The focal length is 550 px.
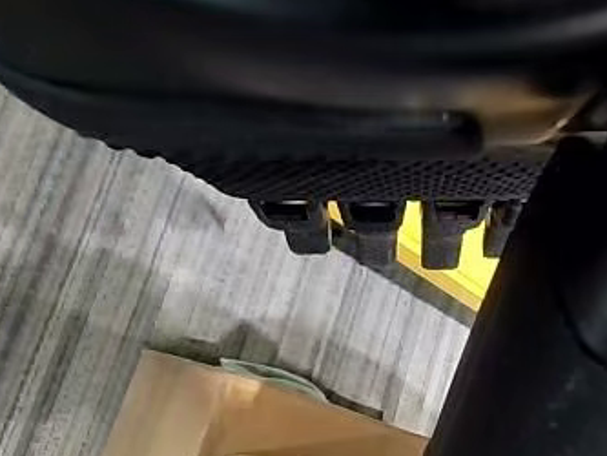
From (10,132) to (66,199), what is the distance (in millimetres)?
68

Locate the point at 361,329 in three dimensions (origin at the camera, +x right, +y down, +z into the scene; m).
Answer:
(0.080, 0.140, 0.747)

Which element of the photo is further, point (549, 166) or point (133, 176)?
point (133, 176)

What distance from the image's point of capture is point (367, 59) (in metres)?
0.052

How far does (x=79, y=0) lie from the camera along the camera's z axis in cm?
5.3

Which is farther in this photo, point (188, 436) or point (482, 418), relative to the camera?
point (188, 436)

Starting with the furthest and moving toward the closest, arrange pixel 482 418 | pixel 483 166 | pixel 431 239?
1. pixel 431 239
2. pixel 483 166
3. pixel 482 418

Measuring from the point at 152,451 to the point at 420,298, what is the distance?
452 mm

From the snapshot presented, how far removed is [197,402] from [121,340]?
128 millimetres

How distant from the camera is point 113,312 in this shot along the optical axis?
57.2 centimetres

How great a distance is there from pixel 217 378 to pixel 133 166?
0.779ft

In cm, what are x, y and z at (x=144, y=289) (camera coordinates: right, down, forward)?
(-15.4, 6.4, 58.9)

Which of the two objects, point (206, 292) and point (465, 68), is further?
point (206, 292)

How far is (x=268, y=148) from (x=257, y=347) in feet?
1.982

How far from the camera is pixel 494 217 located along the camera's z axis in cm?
14.6

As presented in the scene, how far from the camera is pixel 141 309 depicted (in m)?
0.585

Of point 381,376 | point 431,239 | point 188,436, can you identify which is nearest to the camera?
point 431,239

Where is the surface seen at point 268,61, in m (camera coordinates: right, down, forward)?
(-0.003, -0.015, 0.054)

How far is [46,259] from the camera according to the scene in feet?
1.808

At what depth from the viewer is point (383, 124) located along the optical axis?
6.2 centimetres

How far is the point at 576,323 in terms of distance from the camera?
0.194 feet

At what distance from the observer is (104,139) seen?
0.071 m
